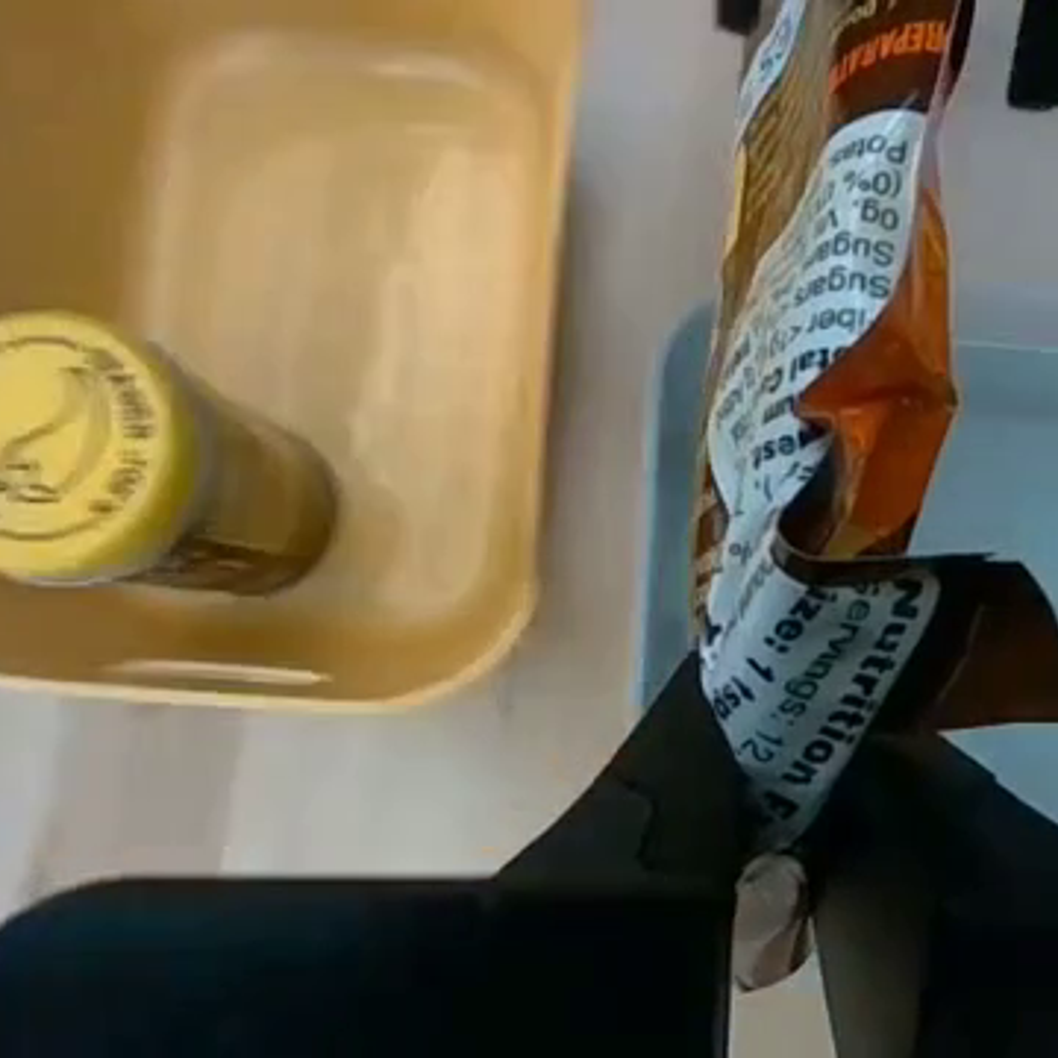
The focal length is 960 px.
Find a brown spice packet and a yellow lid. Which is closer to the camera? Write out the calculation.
Brown spice packet: at (847, 627), depth ≈ 7.3 cm
Yellow lid: at (48, 456), depth ≈ 16.6 cm
Depths: 7.3 < 16.6
Answer: brown spice packet
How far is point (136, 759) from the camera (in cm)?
26.9
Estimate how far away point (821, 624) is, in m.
0.073
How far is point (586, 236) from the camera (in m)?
0.293
